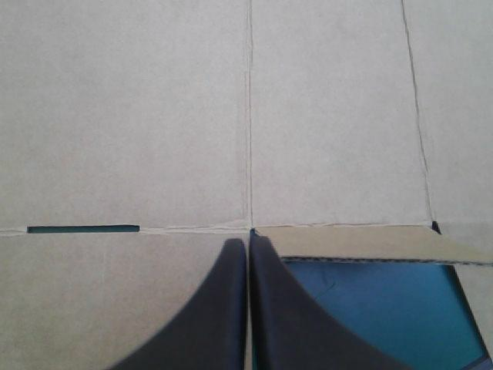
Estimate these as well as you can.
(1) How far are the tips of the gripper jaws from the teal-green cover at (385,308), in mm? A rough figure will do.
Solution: Approximately 122 mm.
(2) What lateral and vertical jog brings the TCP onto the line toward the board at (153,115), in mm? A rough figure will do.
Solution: Left by 57 mm, up by 16 mm.
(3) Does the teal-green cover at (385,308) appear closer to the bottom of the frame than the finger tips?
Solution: Yes.
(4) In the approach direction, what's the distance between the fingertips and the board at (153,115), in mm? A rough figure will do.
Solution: Approximately 137 mm.
